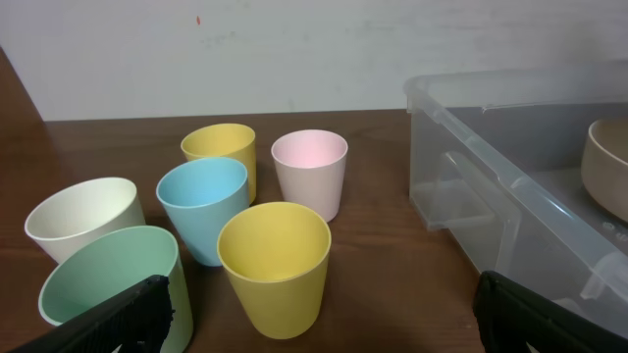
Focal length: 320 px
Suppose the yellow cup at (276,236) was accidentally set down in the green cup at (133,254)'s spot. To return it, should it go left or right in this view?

Right.

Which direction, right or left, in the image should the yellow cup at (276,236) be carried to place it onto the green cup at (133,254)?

Left.

